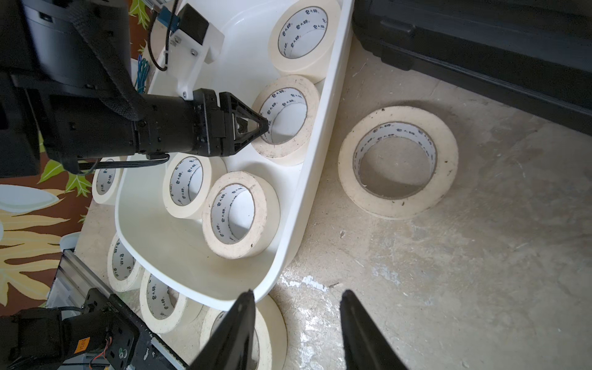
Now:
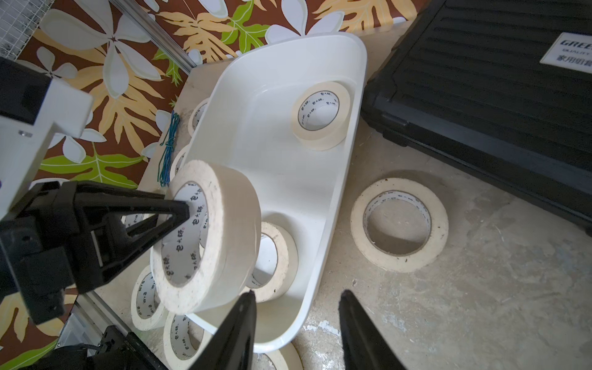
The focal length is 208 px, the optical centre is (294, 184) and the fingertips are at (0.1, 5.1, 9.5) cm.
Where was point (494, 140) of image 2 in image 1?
[532, 33]
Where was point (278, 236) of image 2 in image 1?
[256, 186]
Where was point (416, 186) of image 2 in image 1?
[420, 114]
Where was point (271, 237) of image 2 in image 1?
[248, 187]
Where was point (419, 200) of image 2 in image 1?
[423, 131]
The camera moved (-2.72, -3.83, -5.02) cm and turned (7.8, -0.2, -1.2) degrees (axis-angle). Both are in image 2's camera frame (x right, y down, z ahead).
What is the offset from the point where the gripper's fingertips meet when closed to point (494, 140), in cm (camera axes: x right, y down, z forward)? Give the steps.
Match in image 1: (532, 33)
Lens distortion: small
With the camera's turn undone = (532, 33) rotated by (-7.8, 0.2, 1.2) degrees = (517, 77)
Disparity in y = 77 - 140 = -63 px
Pixels from centre = 77 - 184 = -107 px
Depth = (focal length * move down - pixels from centre * move ahead) / disparity = (208 * (-3.83) - (-107) * (-5.02)) / (-63) = (-796.64 - 537.14) / (-63) = -1333.78 / (-63) = 21.2 cm
Right of the camera: about 20.4 cm
Down from the camera: about -4.2 cm
From the fingertips = (right, down, depth) - fingertips = (20.4, -4.2, 21.2) - (0.1, 5.1, 9.5) = (20.3, -9.3, 11.7) cm
If I closed now, would that point be between the fingertips? no
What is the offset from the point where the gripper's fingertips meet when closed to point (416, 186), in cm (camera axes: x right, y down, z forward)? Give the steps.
Match in image 1: (420, 114)
Lens distortion: small, but non-square pixels can throw off triangulation
Depth: about 27.5 cm
Right of the camera = (x - centre x) * depth / focal length = (416 - 294) * 27.5 / 208 = 16.1 cm
Down from the camera = (y - centre y) * depth / focal length = (186 - 184) * 27.5 / 208 = 0.3 cm
From the fingertips = (right, down, depth) - fingertips = (16.1, 0.3, 27.5) - (0.1, 5.1, 9.5) = (16.0, -4.8, 18.0) cm
If I closed now, would that point be between the fingertips? no
